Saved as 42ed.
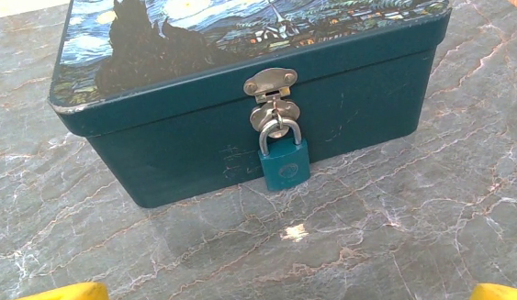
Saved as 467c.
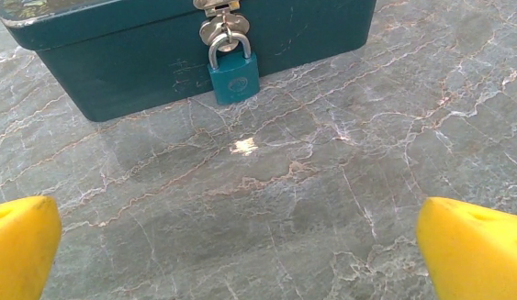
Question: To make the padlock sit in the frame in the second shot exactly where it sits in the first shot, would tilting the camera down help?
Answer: no

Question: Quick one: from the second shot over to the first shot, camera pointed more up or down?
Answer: up

